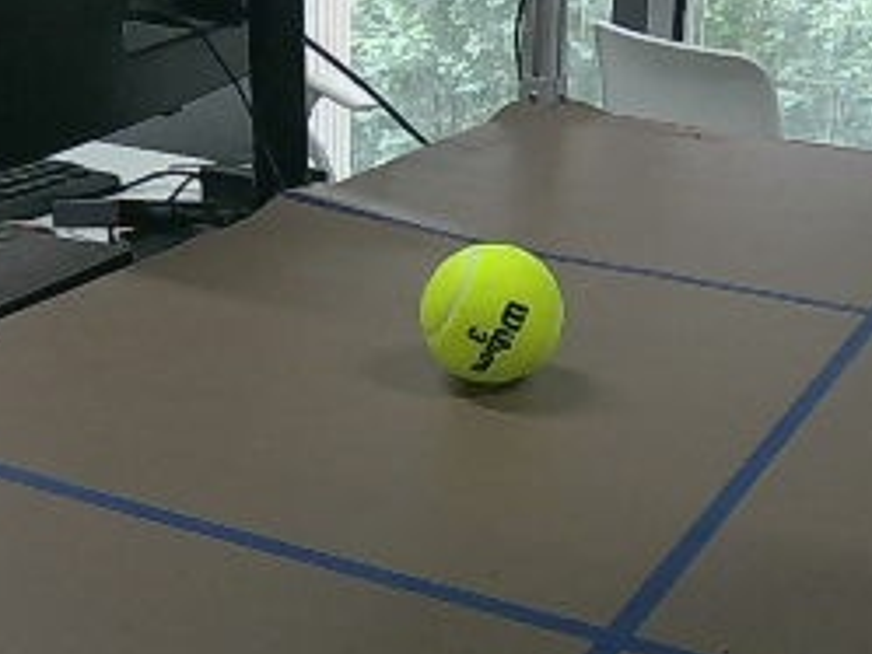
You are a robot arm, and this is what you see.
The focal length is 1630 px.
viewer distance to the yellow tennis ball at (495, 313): 75.8 cm
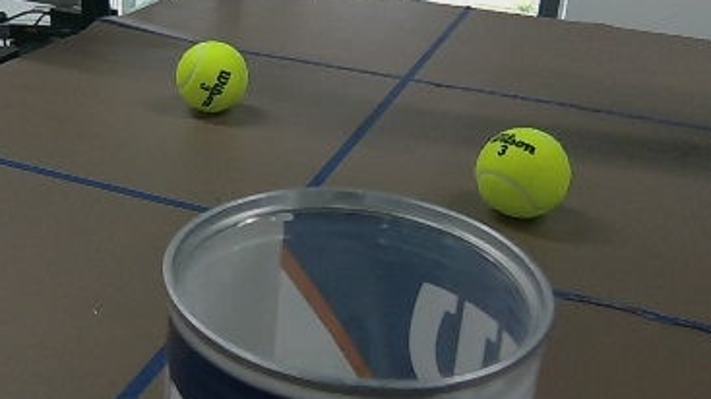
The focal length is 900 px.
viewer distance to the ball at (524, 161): 65.3 cm
